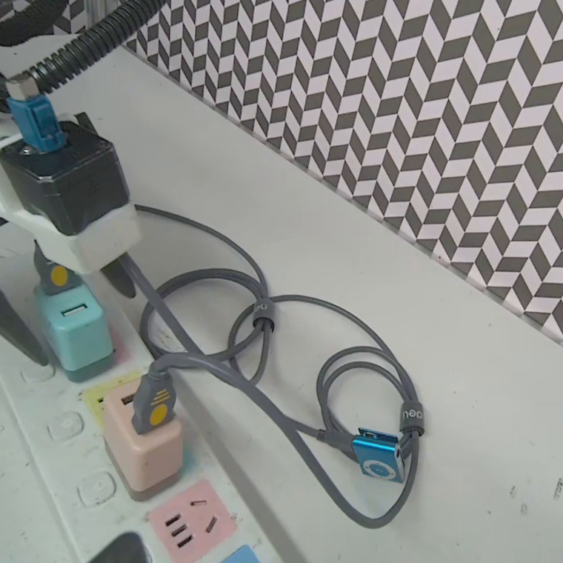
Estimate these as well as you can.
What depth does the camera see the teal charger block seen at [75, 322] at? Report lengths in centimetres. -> 28.3 centimetres
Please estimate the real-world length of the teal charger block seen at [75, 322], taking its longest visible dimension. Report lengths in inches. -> 2.1 inches
